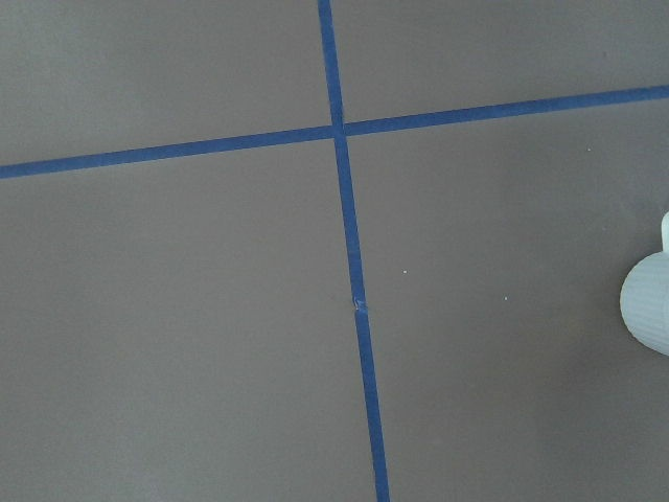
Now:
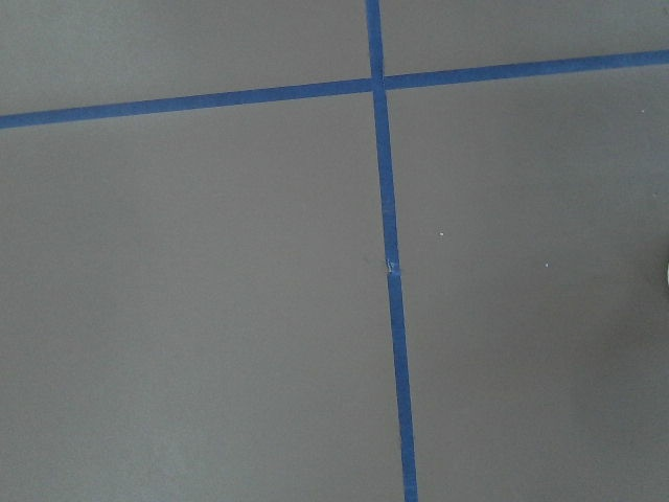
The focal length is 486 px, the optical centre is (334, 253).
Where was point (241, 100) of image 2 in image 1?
[209, 149]
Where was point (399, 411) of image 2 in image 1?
[371, 445]
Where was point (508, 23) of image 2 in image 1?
[459, 71]
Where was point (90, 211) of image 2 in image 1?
[63, 260]
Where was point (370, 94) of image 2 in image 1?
[331, 141]
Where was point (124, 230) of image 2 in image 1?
[97, 277]
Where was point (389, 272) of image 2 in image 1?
[356, 310]
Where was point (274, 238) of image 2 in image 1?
[244, 281]
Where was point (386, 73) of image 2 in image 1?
[345, 120]
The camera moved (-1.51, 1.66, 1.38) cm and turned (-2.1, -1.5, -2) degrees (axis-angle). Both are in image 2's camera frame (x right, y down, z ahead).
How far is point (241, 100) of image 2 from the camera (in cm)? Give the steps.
In image 1: (209, 149)
Lens distortion: small
With the camera's turn undone = (209, 149) rotated by (2.1, 1.5, 2) degrees = (225, 127)
Disparity in y = 127 - 100 = 27 px
Pixels from centre = 127 - 253 = -126 px
Depth = (focal length * move down - pixels from centre * move ahead) / disparity = (486 * 1.66 - (-126) * 1.38) / 27 = (806.76 - (-173.88)) / 27 = 980.64 / 27 = 36.3 cm
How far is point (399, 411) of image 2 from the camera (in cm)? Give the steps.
In image 1: (371, 445)
Lens distortion: small
With the camera's turn undone = (371, 445) rotated by (2.1, 1.5, 2) degrees = (377, 426)
Disparity in x = 377 - 399 = -22 px
Pixels from centre = 377 - 334 = 43 px
Depth = (focal length * move right - pixels from centre * move ahead) / disparity = (486 * (-1.51) - 43 * 1.38) / (-22) = (-733.86 - 59.34) / (-22) = -793.2 / (-22) = 36.1 cm
